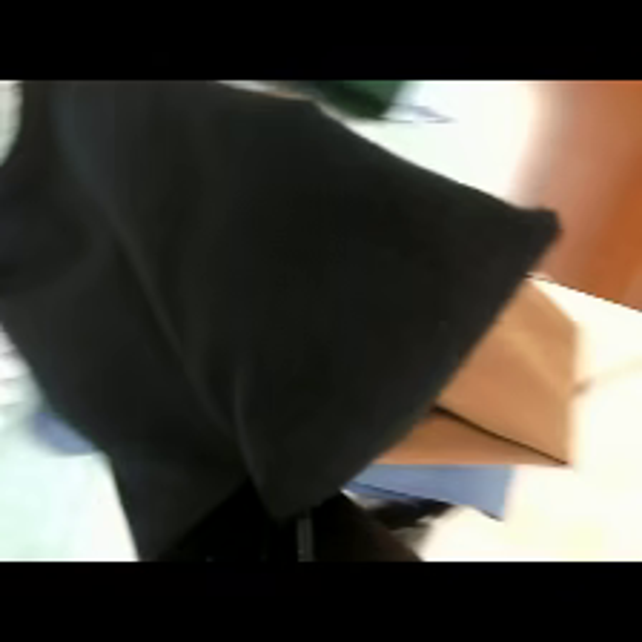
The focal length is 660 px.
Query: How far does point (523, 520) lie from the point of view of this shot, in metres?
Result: 0.499 metres
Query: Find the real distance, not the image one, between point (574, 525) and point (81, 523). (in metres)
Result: 0.368 metres
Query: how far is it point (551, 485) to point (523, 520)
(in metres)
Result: 0.035 metres
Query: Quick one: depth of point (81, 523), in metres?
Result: 0.427 metres
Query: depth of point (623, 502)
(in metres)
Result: 0.515 metres
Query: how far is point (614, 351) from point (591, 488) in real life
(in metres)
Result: 0.109 metres
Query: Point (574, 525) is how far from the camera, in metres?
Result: 0.512 metres
